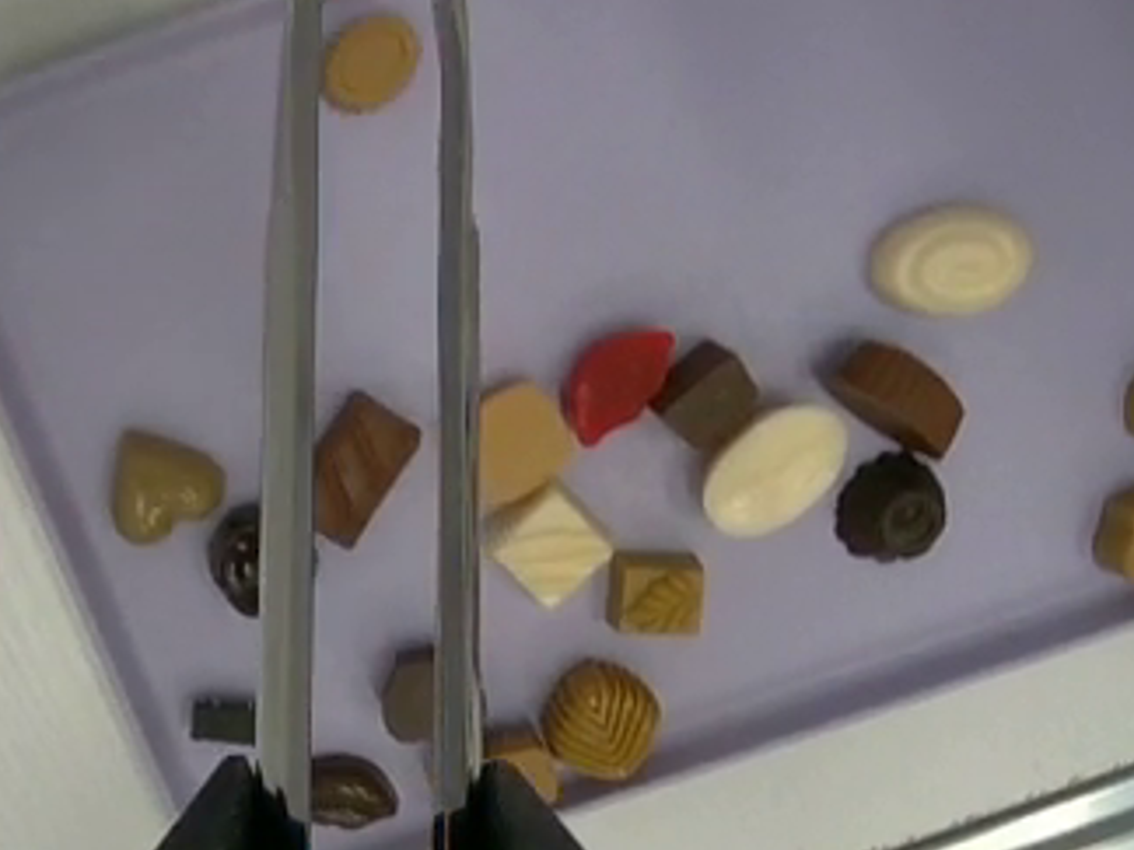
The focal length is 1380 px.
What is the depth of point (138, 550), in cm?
35.3
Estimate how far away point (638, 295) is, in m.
0.342
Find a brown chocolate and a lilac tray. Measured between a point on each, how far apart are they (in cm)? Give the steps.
Brown chocolate: pixel (890, 390), depth ≈ 33.4 cm
Lilac tray: pixel (859, 8), depth ≈ 32.5 cm
Offset in the image plane ≈ 9.0 cm
Depth offset = 33.4 − 32.5 = 0.9 cm
Total distance = √(offset in the image plane² + depth offset²) = √(9.0² + 0.9²) = 9.0 cm
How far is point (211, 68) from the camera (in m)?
0.318
